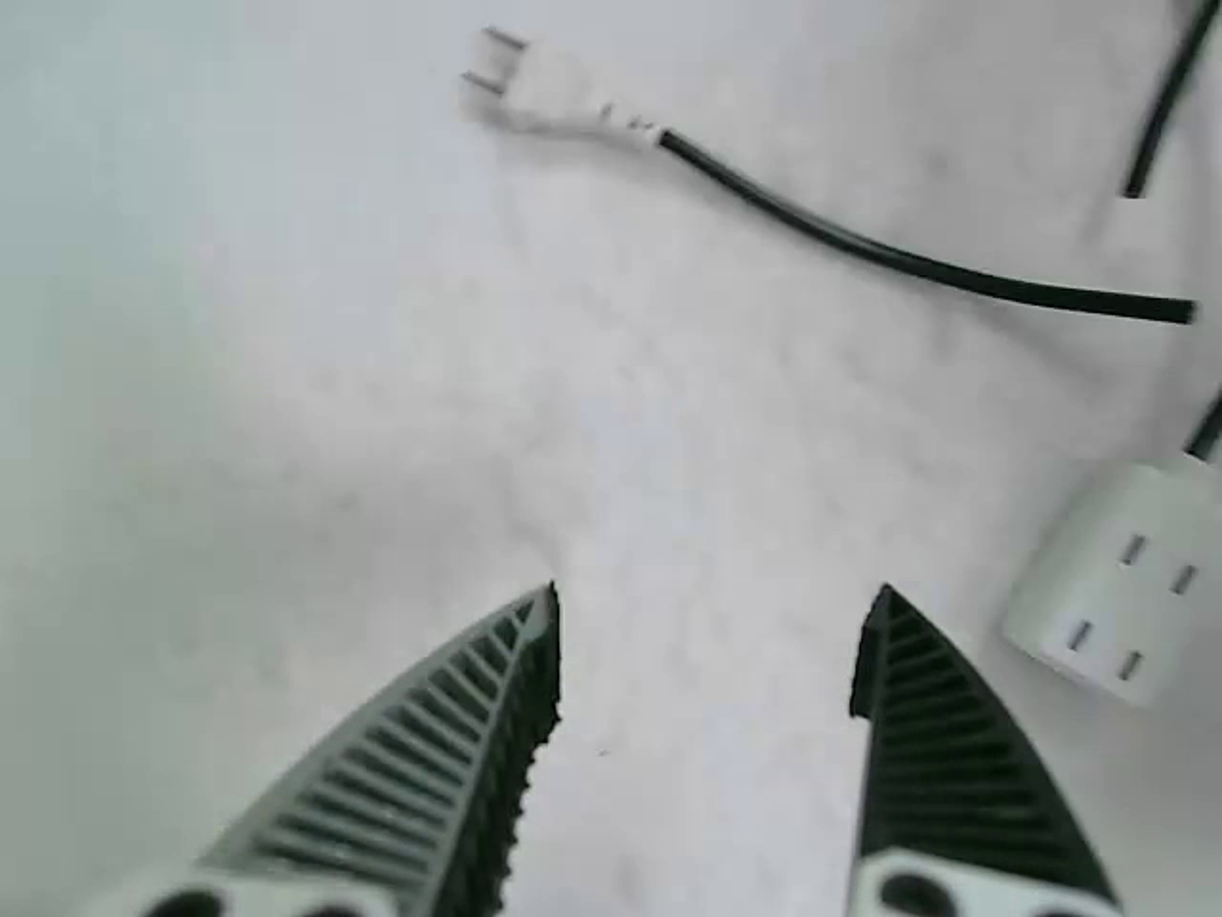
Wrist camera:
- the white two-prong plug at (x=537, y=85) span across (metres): 0.016
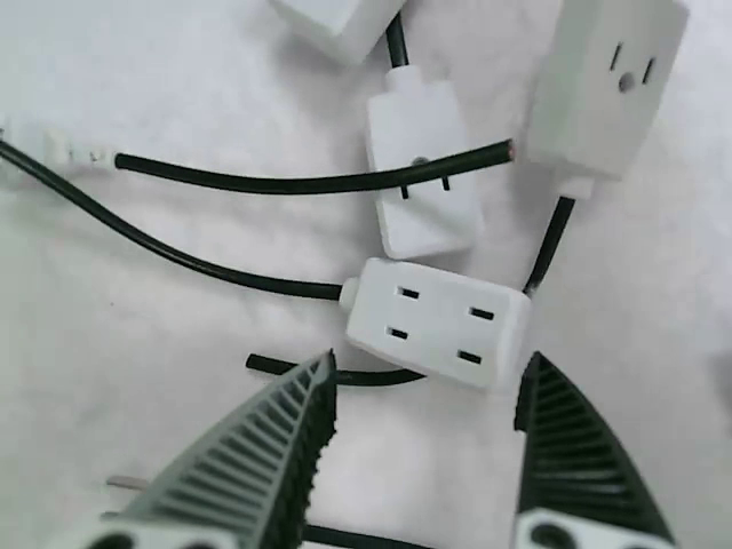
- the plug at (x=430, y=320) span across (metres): 0.026
